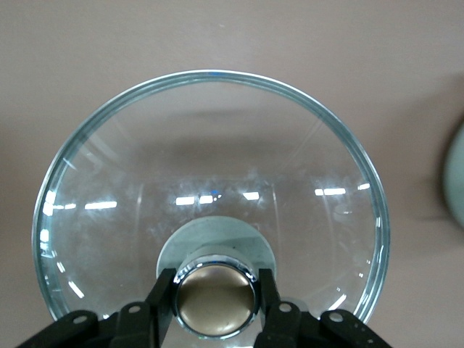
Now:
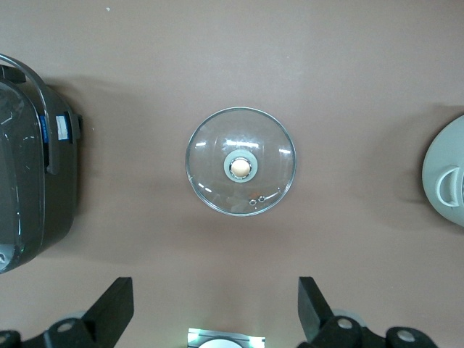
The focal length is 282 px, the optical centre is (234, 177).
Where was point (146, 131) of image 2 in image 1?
[12, 177]
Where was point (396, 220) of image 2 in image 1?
[411, 246]
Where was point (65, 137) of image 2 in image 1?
out of view
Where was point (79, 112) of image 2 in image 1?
out of view
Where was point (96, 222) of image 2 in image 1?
out of view
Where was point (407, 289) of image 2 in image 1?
[429, 328]
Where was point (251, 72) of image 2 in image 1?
[164, 59]
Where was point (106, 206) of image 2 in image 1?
out of view
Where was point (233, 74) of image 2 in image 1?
[135, 65]
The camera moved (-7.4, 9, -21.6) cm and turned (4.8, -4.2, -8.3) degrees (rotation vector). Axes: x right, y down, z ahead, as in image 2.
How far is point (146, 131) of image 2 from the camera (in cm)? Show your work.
Match in image 1: (12, 177)
Lens distortion: small
With the camera's turn undone = (12, 177) rotated by (-4.8, 4.2, 8.3) degrees = (44, 171)
Disparity in x = 44 - 146 = -102 px
Pixels from centre = 44 - 234 = -190 px
Depth = (focal length × move right - pixels from centre × move ahead) / disparity = (282 × (-7.4) - (-190) × (-21.6)) / (-102) = (-2086.8 - 4104) / (-102) = -6190.8 / (-102) = 60.7 cm
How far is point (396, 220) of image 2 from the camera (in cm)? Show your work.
Match in image 1: (411, 246)
Lens distortion: small
With the camera's turn undone = (411, 246) rotated by (-4.8, 4.2, 8.3) degrees = (432, 305)
Disparity in y = 305 - 220 = 85 px
Pixels from centre = 305 - 177 = 128 px
Depth = (focal length × move down - pixels from centre × move ahead) / disparity = (282 × 9 - 128 × (-21.6)) / 85 = (2538 - (-2764.8)) / 85 = 5302.8 / 85 = 62.4 cm
